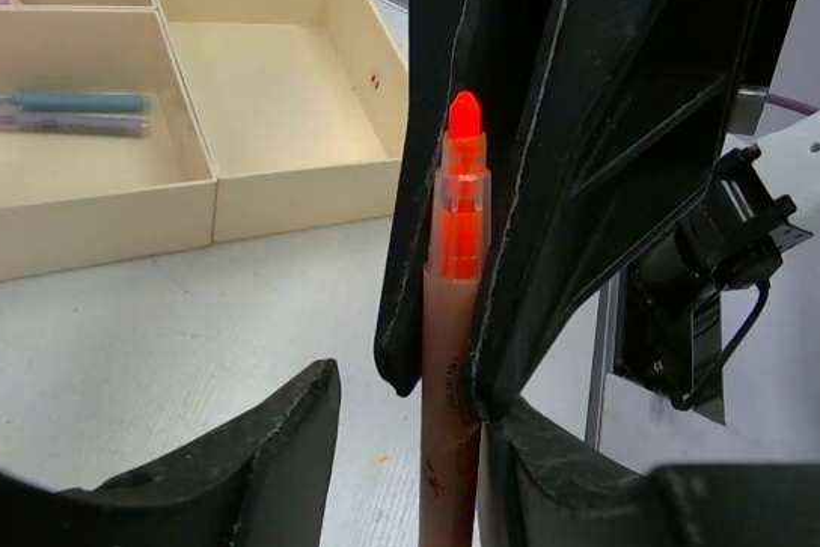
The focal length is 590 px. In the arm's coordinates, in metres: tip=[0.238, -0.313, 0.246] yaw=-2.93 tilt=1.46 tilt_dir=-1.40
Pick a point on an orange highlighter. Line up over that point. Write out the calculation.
Orange highlighter: at (462, 183)
Where the gripper would land: (401, 374)
Gap right in the picture ≈ -0.013 m (measured parallel to the ground, though from here the point appears right of the landing spot)
Gap up in the picture ≈ -0.001 m
Picture right, in the arm's axes = (cos(yaw), sin(yaw)) = (cos(-2.93), sin(-2.93)) = (-0.978, -0.210)
Picture up, in the arm's axes = (-sin(yaw), cos(yaw)) = (0.210, -0.978)
Move = gap right × picture right + gap up × picture up = -0.013 × (-0.978, -0.210) + (-0.001) × (0.210, -0.978) = (0.013, 0.004) m
Goal = tip + move = (0.238, -0.313) + (0.013, 0.004) = (0.251, -0.309) m
Distance to move = √(0.013² + 0.004²) = 0.014 m
Lined up to begin with (within 0.02 m)? 0.014 < 0.02, so yes
